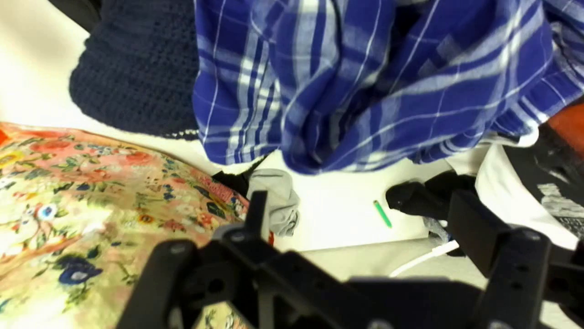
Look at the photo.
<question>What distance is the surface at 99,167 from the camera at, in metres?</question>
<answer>0.411 m or so.</answer>
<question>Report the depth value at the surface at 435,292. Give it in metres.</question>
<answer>About 0.091 m from the camera.</answer>
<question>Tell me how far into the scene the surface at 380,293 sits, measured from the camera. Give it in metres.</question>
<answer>Depth: 0.090 m.</answer>
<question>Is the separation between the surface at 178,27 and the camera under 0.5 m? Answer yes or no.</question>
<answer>Yes</answer>
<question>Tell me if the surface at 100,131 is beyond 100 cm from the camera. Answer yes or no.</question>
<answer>No</answer>
